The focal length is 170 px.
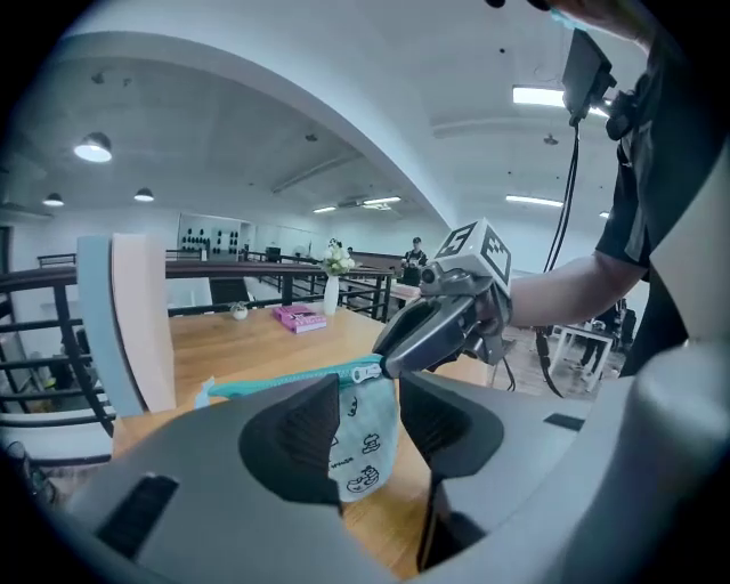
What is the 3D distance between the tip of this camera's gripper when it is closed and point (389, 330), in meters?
0.07

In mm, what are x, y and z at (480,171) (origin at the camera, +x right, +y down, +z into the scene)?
(2517, -2589, 2902)

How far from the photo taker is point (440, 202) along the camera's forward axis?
2824mm

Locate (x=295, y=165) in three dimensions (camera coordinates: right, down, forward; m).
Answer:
(-1.745, -3.126, 3.610)

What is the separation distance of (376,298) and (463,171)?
141.21 inches

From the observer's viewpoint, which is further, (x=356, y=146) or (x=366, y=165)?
(x=366, y=165)

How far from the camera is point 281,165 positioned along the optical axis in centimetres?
356.3

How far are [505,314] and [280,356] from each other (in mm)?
545

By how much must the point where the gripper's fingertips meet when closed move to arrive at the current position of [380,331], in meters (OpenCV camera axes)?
(0.063, 0.143, 0.689)

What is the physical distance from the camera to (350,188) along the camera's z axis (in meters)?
4.71

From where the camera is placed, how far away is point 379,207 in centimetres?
473.0

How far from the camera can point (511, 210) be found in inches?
138.64

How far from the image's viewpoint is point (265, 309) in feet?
2.68

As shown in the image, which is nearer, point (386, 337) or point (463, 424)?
point (463, 424)

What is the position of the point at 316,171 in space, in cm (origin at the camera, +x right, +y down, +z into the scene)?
(-121.4, -294.7, 370.5)

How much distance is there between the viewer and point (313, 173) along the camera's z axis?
150.67 inches

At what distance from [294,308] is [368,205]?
15.396 ft

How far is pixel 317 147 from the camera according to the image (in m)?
2.88

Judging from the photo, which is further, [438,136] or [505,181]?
[505,181]

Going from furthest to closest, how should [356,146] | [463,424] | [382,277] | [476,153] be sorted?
1. [476,153]
2. [382,277]
3. [356,146]
4. [463,424]

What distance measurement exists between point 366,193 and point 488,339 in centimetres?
556.2

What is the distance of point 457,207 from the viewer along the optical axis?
12.944ft

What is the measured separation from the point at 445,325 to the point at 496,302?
62mm

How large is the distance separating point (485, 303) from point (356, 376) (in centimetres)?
13.3

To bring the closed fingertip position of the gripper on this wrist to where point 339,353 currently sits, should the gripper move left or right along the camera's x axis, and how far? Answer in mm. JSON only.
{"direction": "left", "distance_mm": 96}

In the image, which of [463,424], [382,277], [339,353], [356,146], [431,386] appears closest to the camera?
[463,424]

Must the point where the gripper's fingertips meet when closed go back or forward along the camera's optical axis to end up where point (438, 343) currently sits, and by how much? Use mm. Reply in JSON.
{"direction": "forward", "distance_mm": 24}
